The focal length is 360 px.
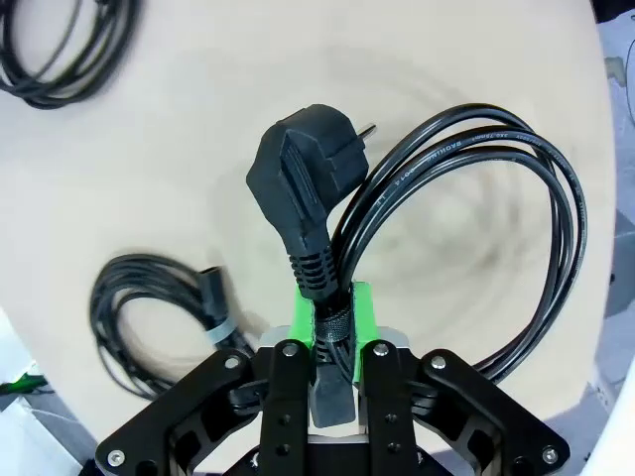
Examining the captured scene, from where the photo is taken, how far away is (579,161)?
0.185 metres

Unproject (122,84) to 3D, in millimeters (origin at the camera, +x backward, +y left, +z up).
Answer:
(-189, 126, 104)

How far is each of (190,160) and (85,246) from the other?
123 mm

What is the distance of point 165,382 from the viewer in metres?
0.285

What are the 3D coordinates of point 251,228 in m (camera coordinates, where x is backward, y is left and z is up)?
(-0.225, 0.043, 0.011)

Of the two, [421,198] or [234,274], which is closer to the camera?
[421,198]

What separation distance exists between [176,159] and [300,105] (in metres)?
0.085

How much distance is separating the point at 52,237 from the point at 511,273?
1.179 feet

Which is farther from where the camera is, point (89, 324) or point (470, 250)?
point (89, 324)

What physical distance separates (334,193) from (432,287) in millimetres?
141

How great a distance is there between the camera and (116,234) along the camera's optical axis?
23.5 centimetres

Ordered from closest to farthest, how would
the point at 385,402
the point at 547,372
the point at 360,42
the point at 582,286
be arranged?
the point at 385,402 < the point at 360,42 < the point at 582,286 < the point at 547,372

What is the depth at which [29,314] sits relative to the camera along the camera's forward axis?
0.285 m

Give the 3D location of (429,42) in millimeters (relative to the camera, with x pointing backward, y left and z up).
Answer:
(-168, -61, 113)

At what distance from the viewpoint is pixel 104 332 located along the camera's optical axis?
258 mm

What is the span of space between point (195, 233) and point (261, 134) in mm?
81

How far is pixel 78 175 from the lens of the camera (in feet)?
0.711

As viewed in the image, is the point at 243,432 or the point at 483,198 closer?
the point at 483,198

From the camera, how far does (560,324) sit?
0.784ft

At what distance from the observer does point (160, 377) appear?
28.9 centimetres

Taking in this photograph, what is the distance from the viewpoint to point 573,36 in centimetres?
15.2

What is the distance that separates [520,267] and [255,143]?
0.635ft

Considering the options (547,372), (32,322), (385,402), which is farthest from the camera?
(32,322)
